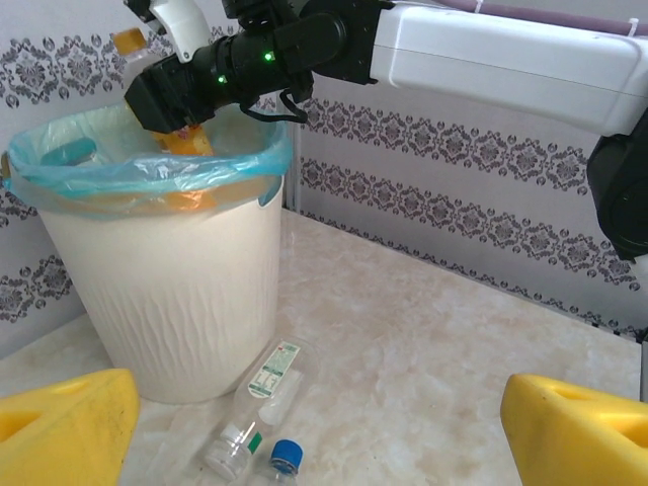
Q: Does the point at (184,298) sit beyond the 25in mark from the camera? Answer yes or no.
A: no
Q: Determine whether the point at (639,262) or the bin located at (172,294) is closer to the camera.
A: the point at (639,262)
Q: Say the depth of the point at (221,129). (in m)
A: 0.514m
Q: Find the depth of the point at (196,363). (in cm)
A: 43.8cm
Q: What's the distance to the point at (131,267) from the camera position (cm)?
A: 34.9cm
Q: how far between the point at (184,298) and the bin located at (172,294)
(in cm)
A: 1.2cm
